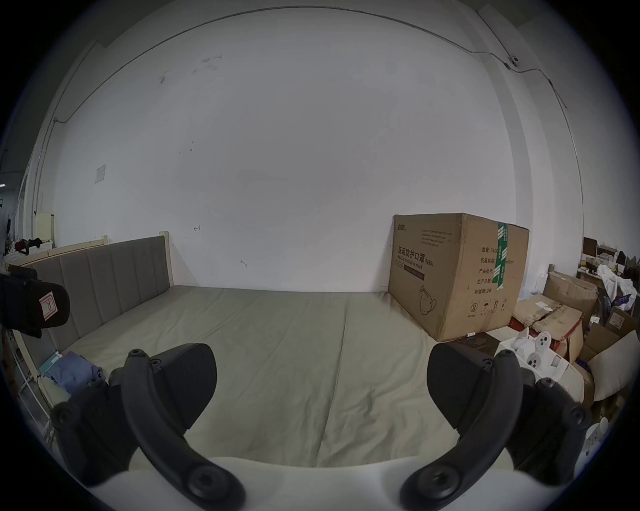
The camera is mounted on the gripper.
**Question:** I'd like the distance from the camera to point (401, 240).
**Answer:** 103.7 centimeters.

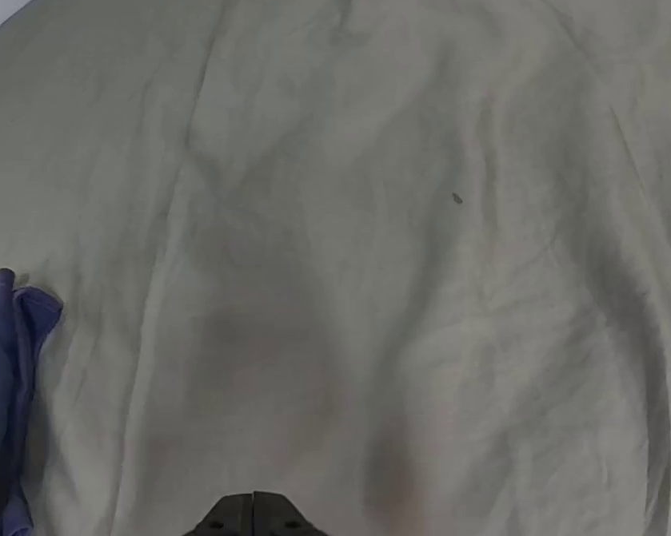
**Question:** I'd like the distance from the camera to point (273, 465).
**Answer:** 14.6 centimeters.

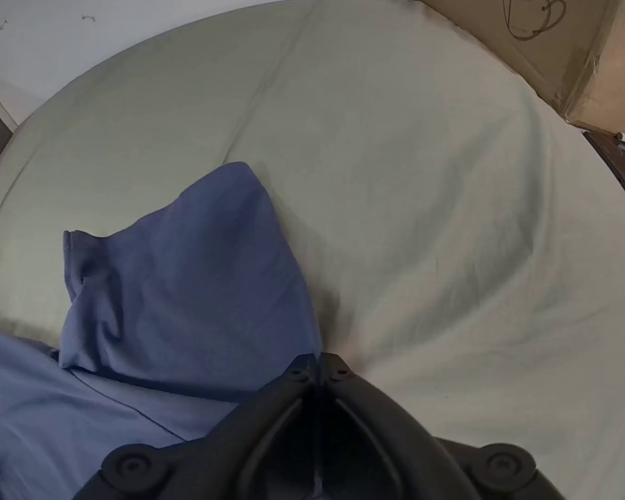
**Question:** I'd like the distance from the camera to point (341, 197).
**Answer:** 16.8 centimeters.

